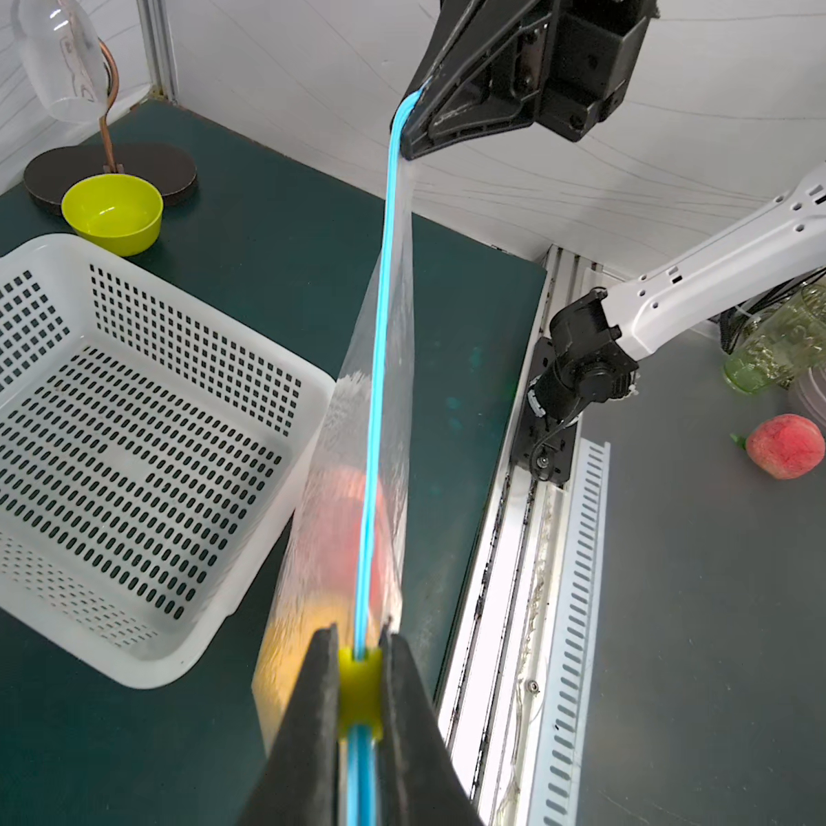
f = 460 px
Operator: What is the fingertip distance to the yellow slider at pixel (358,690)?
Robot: Approximately 1.1cm
